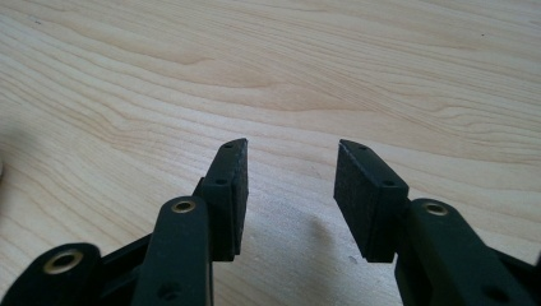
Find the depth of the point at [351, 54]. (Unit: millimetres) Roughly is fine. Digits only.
191
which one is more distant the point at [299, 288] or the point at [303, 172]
point at [303, 172]
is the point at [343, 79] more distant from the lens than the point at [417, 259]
yes
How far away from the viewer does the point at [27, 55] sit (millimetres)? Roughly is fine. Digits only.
184
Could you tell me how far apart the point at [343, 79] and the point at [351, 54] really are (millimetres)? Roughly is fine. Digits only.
28
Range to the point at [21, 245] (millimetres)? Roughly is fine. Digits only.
112
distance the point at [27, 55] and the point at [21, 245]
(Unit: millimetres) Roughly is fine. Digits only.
139
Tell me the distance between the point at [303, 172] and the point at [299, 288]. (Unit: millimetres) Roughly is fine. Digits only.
52
